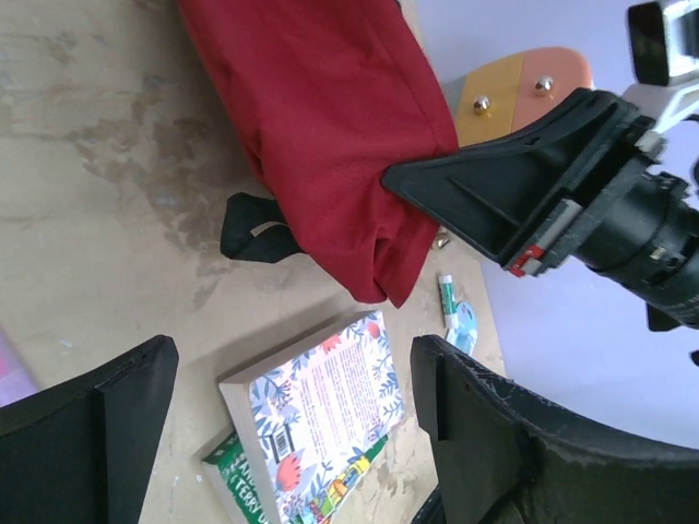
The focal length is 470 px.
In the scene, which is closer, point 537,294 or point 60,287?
point 60,287

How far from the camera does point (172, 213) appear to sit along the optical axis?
0.392 metres

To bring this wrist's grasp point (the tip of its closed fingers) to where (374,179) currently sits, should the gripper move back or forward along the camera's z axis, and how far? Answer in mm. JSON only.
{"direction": "forward", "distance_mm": 122}

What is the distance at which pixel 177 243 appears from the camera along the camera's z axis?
15.44 inches

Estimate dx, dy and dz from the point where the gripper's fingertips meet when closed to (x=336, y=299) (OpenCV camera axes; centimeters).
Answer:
(0.1, 1.7, 39.5)

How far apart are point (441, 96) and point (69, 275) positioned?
10.85 inches

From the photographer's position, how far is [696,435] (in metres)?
0.739

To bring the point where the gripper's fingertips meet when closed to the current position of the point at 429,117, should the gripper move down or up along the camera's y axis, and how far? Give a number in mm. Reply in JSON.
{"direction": "up", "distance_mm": 105}

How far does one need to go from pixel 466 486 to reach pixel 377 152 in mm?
190

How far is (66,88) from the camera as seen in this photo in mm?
336

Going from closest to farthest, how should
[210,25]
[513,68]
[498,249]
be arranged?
[210,25], [498,249], [513,68]

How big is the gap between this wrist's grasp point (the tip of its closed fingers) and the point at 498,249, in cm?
16.0

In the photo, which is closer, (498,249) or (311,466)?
(498,249)

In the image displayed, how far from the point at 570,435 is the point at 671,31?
0.771 ft

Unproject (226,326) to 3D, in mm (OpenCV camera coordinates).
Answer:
(-112, 59, 420)

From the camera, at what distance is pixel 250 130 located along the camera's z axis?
25.1cm

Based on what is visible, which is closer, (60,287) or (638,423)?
(60,287)

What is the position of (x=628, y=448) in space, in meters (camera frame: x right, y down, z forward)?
(0.039, 0.026, 0.068)

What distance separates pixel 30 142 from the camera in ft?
1.025

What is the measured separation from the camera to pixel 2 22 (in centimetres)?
30.9

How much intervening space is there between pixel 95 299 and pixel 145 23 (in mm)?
242

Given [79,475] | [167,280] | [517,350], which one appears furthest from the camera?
[517,350]

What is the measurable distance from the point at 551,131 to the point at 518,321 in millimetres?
659

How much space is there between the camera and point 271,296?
1.531ft

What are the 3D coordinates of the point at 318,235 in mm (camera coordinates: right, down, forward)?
(-19, -16, 275)

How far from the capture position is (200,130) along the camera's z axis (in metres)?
0.425

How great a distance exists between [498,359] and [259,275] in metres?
0.571
